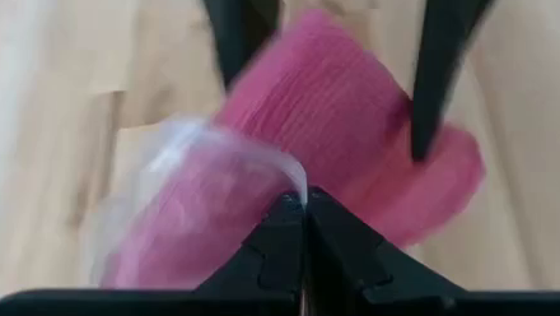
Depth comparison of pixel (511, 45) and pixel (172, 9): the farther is pixel (172, 9).
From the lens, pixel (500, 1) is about 24.1 centimeters away.
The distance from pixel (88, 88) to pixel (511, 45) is 27.8 centimeters.
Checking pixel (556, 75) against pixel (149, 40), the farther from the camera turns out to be pixel (149, 40).
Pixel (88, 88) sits 29.7 centimeters from the camera.
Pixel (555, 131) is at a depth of 20.7 centimeters.
